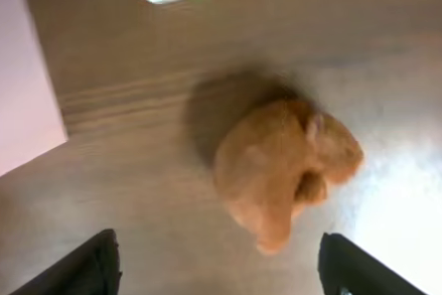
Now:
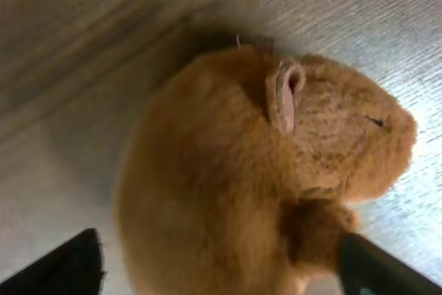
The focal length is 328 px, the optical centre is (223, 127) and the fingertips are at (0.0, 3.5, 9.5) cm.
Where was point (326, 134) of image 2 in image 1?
[325, 149]
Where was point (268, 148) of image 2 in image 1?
[301, 144]
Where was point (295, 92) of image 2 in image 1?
[318, 127]
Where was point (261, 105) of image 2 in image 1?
[303, 126]
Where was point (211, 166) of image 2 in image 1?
[275, 146]
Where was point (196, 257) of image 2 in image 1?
[263, 178]
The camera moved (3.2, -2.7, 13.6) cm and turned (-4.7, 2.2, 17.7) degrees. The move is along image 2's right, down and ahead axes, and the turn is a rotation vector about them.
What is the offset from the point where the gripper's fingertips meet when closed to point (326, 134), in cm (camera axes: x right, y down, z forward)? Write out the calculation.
Same point in image 1: (325, 149)
Lens distortion: small
With the camera's turn undone = (325, 149) rotated by (4.7, -2.2, -17.7) degrees = (309, 93)
Shift in y = 93 − 134 = -41 px
Pixels from centre = 93 − 127 = -34 px
Depth = (focal length × move down − pixels from centre × move ahead) / shift = (328 × (-2.7) − (-34) × 13.6) / (-41) = (-885.6 − (-462.4)) / (-41) = -423.2 / (-41) = 10.3 cm
Right of the camera = (x − centre x) × depth / focal length = (326 − 223) × 10.3 / 328 = 3.2 cm
Down from the camera = (y − centre y) × depth / focal length = (134 − 127) × 10.3 / 328 = 0.2 cm
Offset = (right, down, depth) − fingertips = (3.2, 0.2, 10.3) − (0.0, 3.5, 9.5) = (3.2, -3.3, 0.8) cm
Is that point where the fingertips would close? no
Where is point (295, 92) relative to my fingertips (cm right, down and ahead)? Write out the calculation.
Same point in image 1: (318, 127)
Lens distortion: small, but the parallax is too slight for a reliable depth
Depth ≈ 10.4 cm
Right of the camera = (x − centre x) × depth / focal length = (295 − 223) × 10.4 / 328 = 2.3 cm
Down from the camera = (y − centre y) × depth / focal length = (92 − 127) × 10.4 / 328 = -1.1 cm
Offset = (right, down, depth) − fingertips = (2.3, -1.1, 10.4) − (0.0, 3.5, 9.5) = (2.3, -4.6, 0.9) cm
Is that point where the fingertips would close? no
